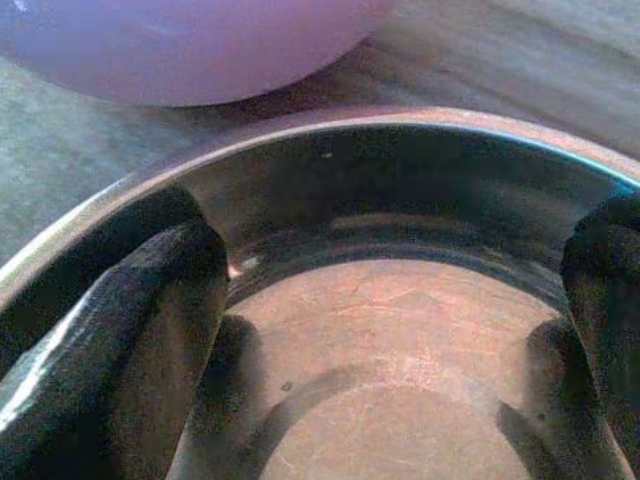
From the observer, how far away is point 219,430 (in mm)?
99

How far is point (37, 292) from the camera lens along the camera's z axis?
0.088 metres

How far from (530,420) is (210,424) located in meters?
0.058

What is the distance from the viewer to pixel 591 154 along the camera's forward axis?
9.2 centimetres

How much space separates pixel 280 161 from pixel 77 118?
0.072 m

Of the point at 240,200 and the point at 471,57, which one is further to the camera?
the point at 471,57

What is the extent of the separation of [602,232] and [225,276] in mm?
67

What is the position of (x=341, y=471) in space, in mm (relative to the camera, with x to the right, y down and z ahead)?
(4, 40, 94)

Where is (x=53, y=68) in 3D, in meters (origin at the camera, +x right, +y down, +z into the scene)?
(-0.054, -0.035, 0.109)

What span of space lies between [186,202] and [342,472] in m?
0.056

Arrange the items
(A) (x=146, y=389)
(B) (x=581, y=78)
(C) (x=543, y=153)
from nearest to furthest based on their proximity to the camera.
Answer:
(A) (x=146, y=389)
(C) (x=543, y=153)
(B) (x=581, y=78)

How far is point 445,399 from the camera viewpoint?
0.099 meters

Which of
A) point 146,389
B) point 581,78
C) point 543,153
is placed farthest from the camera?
point 581,78

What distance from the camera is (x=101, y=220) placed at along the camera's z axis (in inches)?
3.70

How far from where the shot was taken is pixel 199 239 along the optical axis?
90 millimetres

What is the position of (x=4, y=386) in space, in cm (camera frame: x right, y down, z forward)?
(-3.4, 1.6, 6.1)

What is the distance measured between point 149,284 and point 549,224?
0.243ft

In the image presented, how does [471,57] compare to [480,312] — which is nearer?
[480,312]

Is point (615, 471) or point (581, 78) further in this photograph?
point (581, 78)

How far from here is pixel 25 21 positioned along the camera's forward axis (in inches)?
3.70

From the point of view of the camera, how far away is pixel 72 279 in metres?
0.093

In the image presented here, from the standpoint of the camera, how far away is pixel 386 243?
11.3cm

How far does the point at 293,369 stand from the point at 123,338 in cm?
4.6
